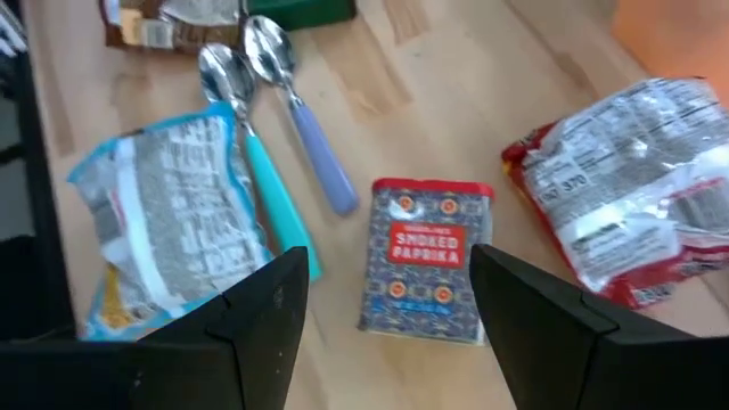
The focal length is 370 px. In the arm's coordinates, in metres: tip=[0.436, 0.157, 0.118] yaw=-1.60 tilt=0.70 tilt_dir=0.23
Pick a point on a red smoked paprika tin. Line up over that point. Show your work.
Red smoked paprika tin: pixel (427, 256)
Going straight down, the gripper lands at: (417, 289)
Gap right in the picture: about 0.007 m
Gap up in the picture: about 0.016 m
Picture right, in the arm's axes = (cos(yaw), sin(yaw)) = (cos(-1.60), sin(-1.60)) = (-0.029, -1.000)
Picture up, in the arm's axes = (-sin(yaw), cos(yaw)) = (1.000, -0.029)
Move = gap right * picture right + gap up * picture up = 0.007 * (-0.029, -1.000) + 0.016 * (1.000, -0.029) = (0.016, -0.007) m
Target = tip + move = (0.436, 0.157) + (0.016, -0.007) = (0.452, 0.150) m
Length of the move = sqrt(0.016^2 + (-0.007)^2) = 0.017 m
Lined up to begin with (within 0.02 m)? 0.017 < 0.02, so yes
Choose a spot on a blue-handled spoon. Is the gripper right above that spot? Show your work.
Blue-handled spoon: pixel (302, 126)
Going straight down, the gripper lands at: (417, 289)
Gap right in the picture: about -0.077 m
Gap up in the picture: about 0.116 m
Picture right, in the arm's axes = (cos(yaw), sin(yaw)) = (cos(-1.60), sin(-1.60)) = (-0.029, -1.000)
Picture up, in the arm's axes = (-sin(yaw), cos(yaw)) = (1.000, -0.029)
Move = gap right * picture right + gap up * picture up = -0.077 * (-0.029, -1.000) + 0.116 * (1.000, -0.029) = (0.118, 0.074) m
Target = tip + move = (0.436, 0.157) + (0.118, 0.074) = (0.554, 0.231) m
Length of the move = sqrt(0.118^2 + 0.074^2) = 0.139 m
Lined up (within 0.02 m)? 0.139 >= 0.02, so no
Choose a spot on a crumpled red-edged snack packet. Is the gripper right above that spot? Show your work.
Crumpled red-edged snack packet: pixel (632, 198)
Going straight down, the gripper lands at: (417, 289)
Gap right in the picture: about 0.112 m
Gap up in the picture: about 0.045 m
Picture right, in the arm's axes = (cos(yaw), sin(yaw)) = (cos(-1.60), sin(-1.60)) = (-0.029, -1.000)
Picture up, in the arm's axes = (-sin(yaw), cos(yaw)) = (1.000, -0.029)
Move = gap right * picture right + gap up * picture up = 0.112 * (-0.029, -1.000) + 0.045 * (1.000, -0.029) = (0.042, -0.113) m
Target = tip + move = (0.436, 0.157) + (0.042, -0.113) = (0.478, 0.044) m
Length of the move = sqrt(0.042^2 + (-0.113)^2) = 0.121 m
Lined up (within 0.02 m)? 0.121 >= 0.02, so no
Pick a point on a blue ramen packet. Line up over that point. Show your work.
Blue ramen packet: pixel (172, 232)
Going straight down, the gripper lands at: (417, 289)
Gap right in the picture: about -0.127 m
Gap up in the picture: about 0.029 m
Picture right, in the arm's axes = (cos(yaw), sin(yaw)) = (cos(-1.60), sin(-1.60)) = (-0.029, -1.000)
Picture up, in the arm's axes = (-sin(yaw), cos(yaw)) = (1.000, -0.029)
Move = gap right * picture right + gap up * picture up = -0.127 * (-0.029, -1.000) + 0.029 * (1.000, -0.029) = (0.033, 0.126) m
Target = tip + move = (0.436, 0.157) + (0.033, 0.126) = (0.469, 0.283) m
Length of the move = sqrt(0.033^2 + 0.126^2) = 0.130 m
Lined up to begin with (within 0.02 m)? 0.130 >= 0.02, so no
